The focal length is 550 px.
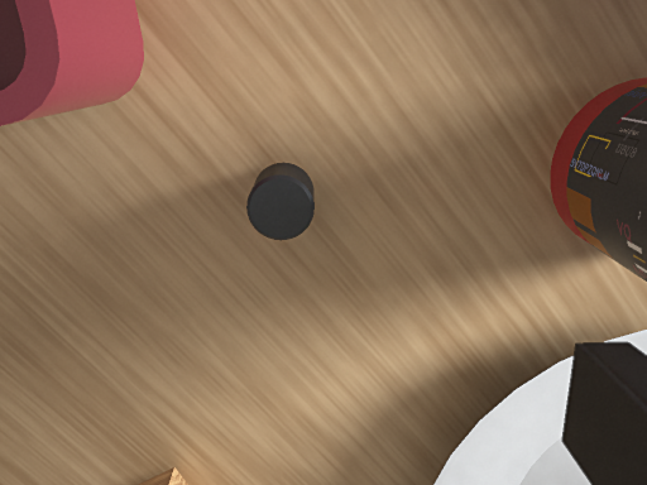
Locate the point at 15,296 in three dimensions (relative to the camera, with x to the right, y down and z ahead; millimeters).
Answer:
(-126, 22, 225)

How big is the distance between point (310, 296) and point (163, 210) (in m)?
0.07

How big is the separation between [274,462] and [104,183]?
5.75 inches

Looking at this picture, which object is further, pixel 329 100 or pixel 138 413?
pixel 138 413

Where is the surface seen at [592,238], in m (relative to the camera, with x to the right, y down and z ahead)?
(0.096, -0.002, 0.195)

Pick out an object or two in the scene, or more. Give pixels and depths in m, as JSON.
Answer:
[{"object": "cylinder", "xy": [281, 201], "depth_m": 0.188}]

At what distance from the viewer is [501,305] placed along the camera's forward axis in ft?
0.76

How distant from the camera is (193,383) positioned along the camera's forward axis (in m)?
0.24

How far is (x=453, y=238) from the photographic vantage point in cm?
22.1

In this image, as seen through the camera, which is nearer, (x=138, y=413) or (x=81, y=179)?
(x=81, y=179)

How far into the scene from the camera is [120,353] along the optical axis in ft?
0.77

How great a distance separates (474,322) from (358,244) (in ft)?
0.20

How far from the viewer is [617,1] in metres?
0.19

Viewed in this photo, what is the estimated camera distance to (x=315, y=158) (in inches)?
8.26

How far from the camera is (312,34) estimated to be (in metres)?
0.20

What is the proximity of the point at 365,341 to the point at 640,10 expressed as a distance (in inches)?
6.38

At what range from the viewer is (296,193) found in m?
0.19

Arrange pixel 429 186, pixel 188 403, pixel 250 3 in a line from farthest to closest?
pixel 188 403
pixel 429 186
pixel 250 3
